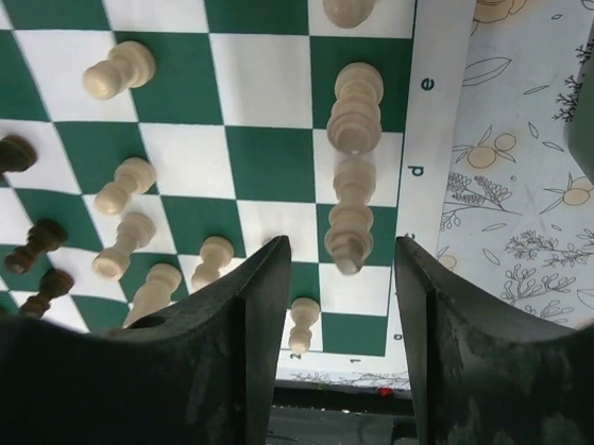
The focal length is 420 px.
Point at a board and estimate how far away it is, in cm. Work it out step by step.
Pixel: (227, 120)
Endpoints: (39, 156), (447, 156)
Apparent size = 447 - 39 = 408 px
Physical size ~ 18.3 cm
Distance = focal length * physical size / apparent size = 420 * 18.3 / 408 = 18.8 cm
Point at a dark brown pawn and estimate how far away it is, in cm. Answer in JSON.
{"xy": [48, 235], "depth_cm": 20.7}
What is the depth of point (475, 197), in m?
0.185
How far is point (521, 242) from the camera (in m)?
0.197
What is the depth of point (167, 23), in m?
0.152
